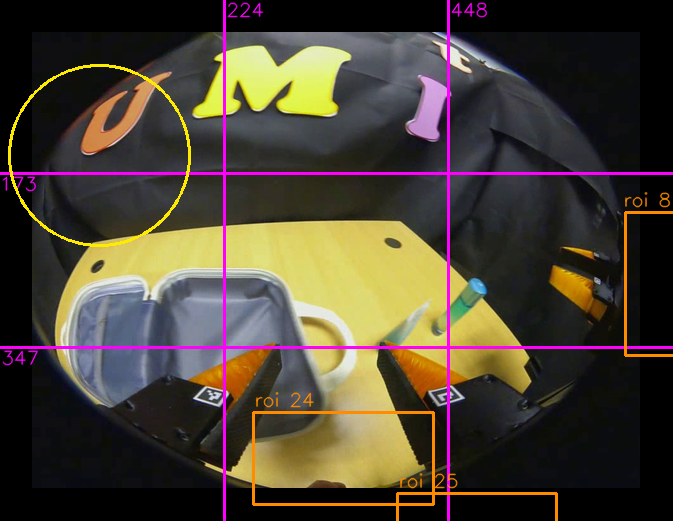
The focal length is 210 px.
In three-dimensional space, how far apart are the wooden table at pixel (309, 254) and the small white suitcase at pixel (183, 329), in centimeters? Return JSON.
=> {"estimate_cm": 30.8}
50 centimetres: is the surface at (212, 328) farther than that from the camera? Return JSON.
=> {"estimate": false}
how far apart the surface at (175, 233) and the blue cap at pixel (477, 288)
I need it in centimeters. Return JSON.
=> {"estimate_cm": 65.9}
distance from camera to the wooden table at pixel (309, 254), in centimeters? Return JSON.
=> {"estimate_cm": 44.0}
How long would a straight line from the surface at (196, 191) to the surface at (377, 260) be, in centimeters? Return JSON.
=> {"estimate_cm": 47.7}
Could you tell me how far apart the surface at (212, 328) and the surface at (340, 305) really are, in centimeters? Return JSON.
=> {"estimate_cm": 21.3}
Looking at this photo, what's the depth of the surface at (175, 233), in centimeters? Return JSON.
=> {"estimate_cm": 39.8}
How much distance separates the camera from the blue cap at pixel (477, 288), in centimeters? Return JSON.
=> {"estimate_cm": 24.0}
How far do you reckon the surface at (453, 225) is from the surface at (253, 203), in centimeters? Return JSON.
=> {"estimate_cm": 69.4}
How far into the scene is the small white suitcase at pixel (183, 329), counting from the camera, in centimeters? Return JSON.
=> {"estimate_cm": 20.9}
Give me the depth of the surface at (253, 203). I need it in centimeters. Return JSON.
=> {"estimate_cm": 45.4}
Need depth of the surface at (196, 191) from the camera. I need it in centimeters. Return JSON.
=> {"estimate_cm": 36.7}
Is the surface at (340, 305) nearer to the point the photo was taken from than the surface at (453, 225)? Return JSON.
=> {"estimate": true}
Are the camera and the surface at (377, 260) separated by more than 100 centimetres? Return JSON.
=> {"estimate": false}
